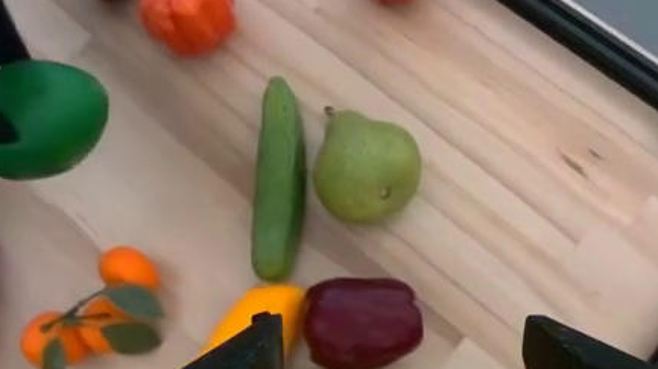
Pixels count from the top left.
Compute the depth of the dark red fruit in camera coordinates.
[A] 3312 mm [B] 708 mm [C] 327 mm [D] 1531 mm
C
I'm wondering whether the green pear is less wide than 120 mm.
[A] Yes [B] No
A
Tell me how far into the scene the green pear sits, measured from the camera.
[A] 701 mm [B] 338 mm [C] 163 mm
B
